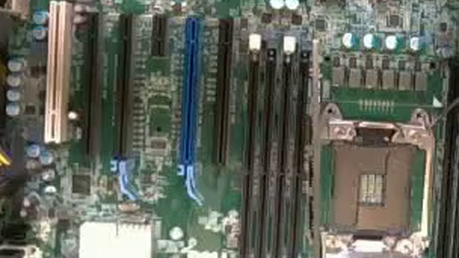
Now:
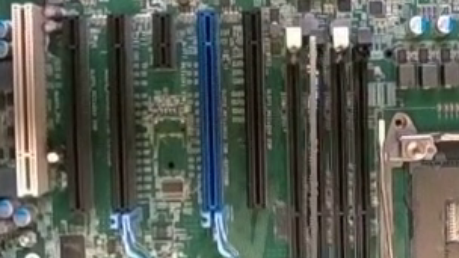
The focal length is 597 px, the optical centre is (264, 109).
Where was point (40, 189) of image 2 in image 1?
[61, 138]
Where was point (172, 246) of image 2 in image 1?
[155, 189]
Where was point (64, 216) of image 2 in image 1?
[76, 160]
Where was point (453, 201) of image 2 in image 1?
[366, 173]
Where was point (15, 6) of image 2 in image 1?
[53, 3]
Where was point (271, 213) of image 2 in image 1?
[229, 170]
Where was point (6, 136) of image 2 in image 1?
[38, 97]
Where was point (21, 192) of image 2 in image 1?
[47, 139]
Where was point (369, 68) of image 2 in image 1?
[310, 68]
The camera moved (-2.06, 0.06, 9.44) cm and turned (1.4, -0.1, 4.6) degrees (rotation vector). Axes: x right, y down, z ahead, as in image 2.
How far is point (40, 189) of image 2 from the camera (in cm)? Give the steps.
In image 1: (61, 138)
Lens distortion: small
Without the rotation = (61, 138) rotated by (-1.4, 0.1, -4.6) degrees = (65, 169)
Shift in x = 65 − 40 = 25 px
Pixels from centre = 65 − 264 = -199 px
Depth = (focal length × move right − pixels from centre × move ahead) ÷ shift = (597 × (-2.06) − (-199) × 9.44) ÷ 25 = (-1229.82 − (-1878.56)) ÷ 25 = 648.74 ÷ 25 = 25.9 cm
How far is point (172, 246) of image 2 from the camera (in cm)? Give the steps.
In image 1: (155, 189)
Lens distortion: small
Without the rotation = (155, 189) rotated by (-1.4, 0.1, -4.6) degrees = (163, 212)
Shift in y = 212 − 246 = -34 px
Pixels from centre = 212 − 109 = 103 px
Depth = (focal length × move down − pixels from centre × move ahead) ÷ shift = (597 × 0.06 − 103 × 9.44) ÷ (-34) = (35.82 − 972.32) ÷ (-34) = -936.5 ÷ (-34) = 27.5 cm
